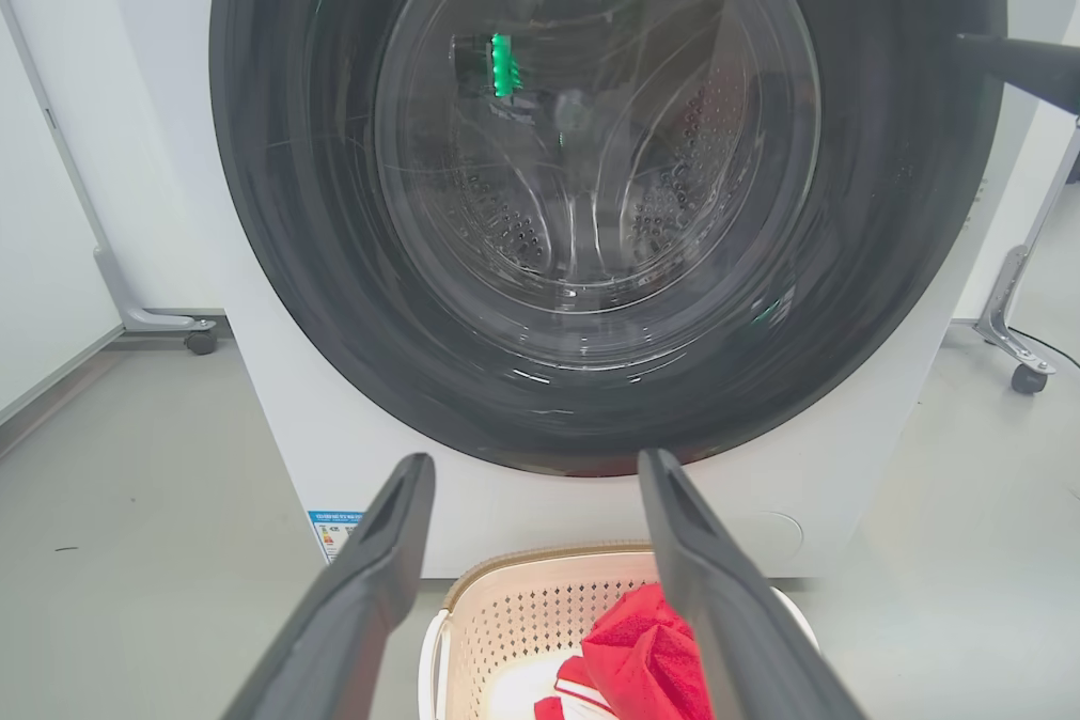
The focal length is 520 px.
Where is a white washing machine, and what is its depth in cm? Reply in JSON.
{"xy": [621, 163], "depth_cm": 38.7}
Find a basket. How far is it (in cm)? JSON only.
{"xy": [526, 605], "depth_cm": 50.9}
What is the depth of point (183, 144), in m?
0.359
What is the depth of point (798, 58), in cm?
31.6
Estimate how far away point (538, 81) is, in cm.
35.9
